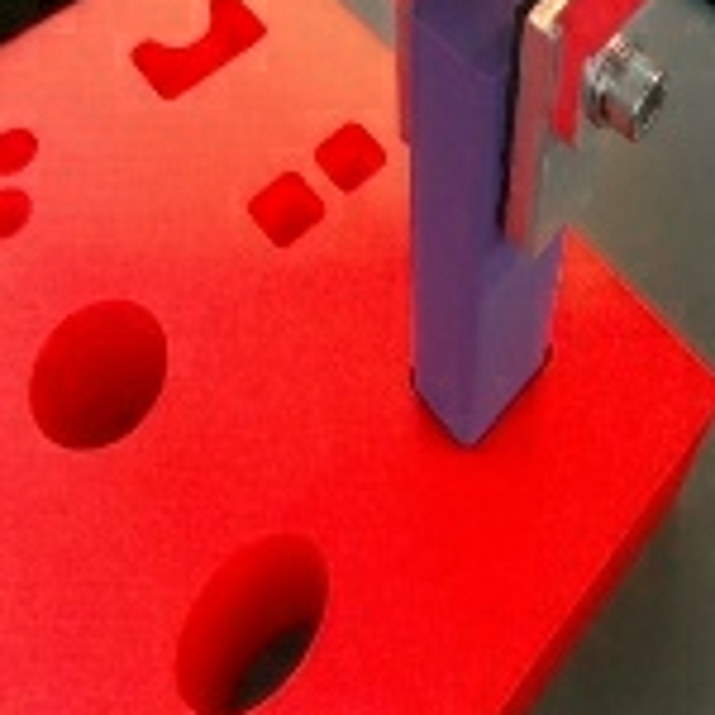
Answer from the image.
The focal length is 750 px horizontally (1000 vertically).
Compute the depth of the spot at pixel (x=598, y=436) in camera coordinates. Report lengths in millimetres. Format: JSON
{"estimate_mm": 187}

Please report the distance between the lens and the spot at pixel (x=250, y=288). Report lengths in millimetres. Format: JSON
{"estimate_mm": 213}

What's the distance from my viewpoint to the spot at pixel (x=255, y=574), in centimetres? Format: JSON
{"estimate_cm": 18.8}

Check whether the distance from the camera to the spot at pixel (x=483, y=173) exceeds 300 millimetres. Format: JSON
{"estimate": false}

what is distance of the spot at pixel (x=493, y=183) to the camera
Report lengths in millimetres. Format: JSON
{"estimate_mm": 133}

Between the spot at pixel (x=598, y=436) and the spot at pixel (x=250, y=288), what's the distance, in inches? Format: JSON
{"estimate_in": 3.9}

